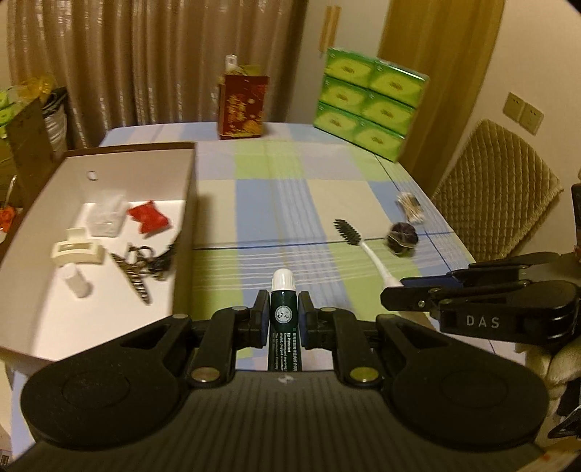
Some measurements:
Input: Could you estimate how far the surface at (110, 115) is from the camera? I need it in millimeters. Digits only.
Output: 1224
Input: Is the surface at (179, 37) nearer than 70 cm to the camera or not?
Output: no
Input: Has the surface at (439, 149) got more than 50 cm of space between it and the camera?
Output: yes
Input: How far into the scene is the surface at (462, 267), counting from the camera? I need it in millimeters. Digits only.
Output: 439
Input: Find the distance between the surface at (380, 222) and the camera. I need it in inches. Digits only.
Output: 20
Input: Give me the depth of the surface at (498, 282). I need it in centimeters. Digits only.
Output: 14
